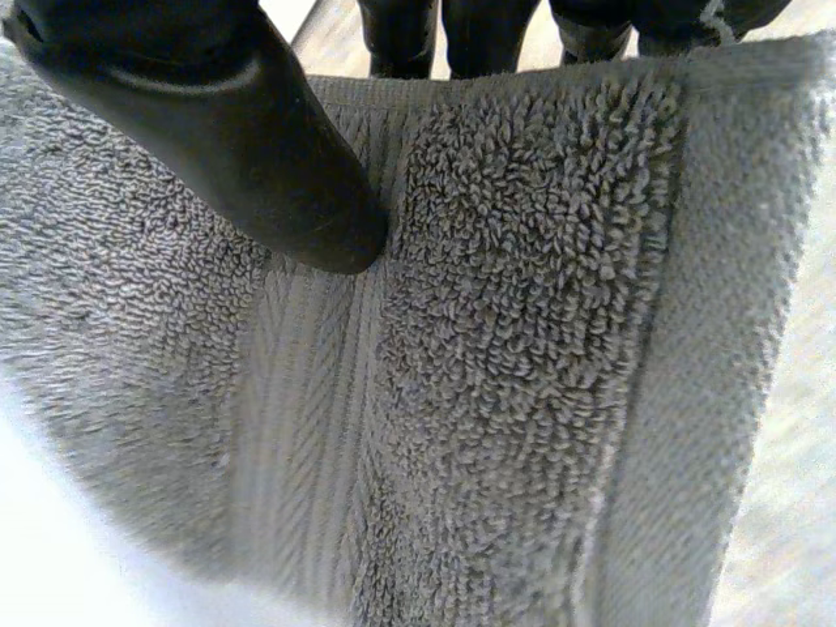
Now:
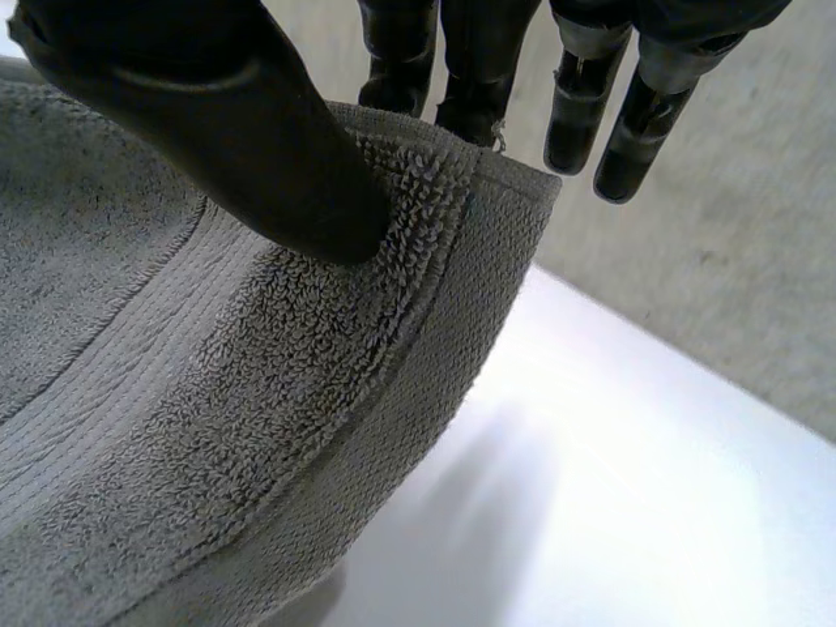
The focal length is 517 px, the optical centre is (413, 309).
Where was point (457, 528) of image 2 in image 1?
out of view
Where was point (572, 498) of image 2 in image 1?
out of view
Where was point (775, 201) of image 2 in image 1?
[810, 538]
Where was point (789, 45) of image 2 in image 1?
out of view
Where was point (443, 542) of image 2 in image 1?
out of view
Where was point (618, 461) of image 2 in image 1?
out of view
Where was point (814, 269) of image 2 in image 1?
out of view
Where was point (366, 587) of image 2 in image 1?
out of view
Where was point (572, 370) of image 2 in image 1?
out of view
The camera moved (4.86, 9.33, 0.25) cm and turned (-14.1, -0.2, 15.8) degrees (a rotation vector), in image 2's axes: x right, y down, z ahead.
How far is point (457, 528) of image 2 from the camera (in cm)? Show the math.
Same point in image 1: out of view, so can't triangulate
Depth: about 36.0 cm
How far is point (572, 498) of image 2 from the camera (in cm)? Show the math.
Same point in image 1: out of view, so can't triangulate
Depth: about 40.7 cm
